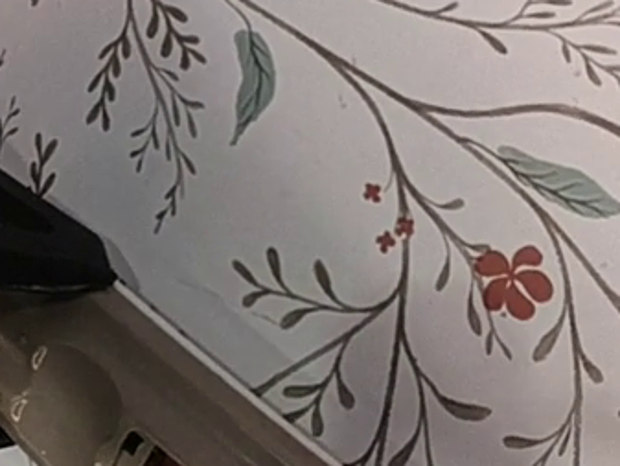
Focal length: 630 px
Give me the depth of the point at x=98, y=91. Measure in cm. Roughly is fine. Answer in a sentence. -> The camera is separated from the point at x=98, y=91 by 15 centimeters.
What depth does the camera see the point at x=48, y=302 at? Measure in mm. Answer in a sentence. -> From the lens, the point at x=48, y=302 is about 127 millimeters away.
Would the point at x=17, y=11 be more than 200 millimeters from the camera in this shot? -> nope
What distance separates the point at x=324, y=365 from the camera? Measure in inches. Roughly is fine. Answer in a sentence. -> The point at x=324, y=365 has a depth from the camera of 5 inches.
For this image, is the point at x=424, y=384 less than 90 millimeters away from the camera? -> nope
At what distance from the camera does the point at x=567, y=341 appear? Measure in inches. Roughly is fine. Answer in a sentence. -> The distance between the lens and the point at x=567, y=341 is 5 inches.
